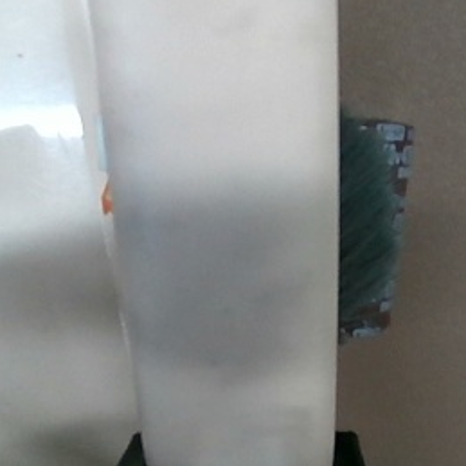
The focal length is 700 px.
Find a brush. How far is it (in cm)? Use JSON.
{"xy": [216, 105], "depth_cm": 10.2}
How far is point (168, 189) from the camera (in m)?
0.107
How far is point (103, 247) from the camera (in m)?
0.182
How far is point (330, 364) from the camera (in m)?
0.124
